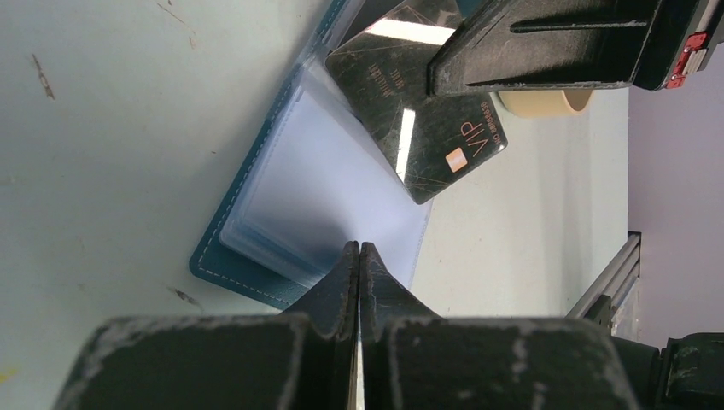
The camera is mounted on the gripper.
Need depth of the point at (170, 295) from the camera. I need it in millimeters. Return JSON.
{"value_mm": 115}

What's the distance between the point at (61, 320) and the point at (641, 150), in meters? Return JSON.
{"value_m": 0.710}

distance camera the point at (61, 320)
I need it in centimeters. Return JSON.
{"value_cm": 9.7}

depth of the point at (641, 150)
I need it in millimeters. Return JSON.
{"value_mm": 570}

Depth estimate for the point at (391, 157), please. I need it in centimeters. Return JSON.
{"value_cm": 16.5}

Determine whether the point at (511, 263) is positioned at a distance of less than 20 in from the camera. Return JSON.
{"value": true}

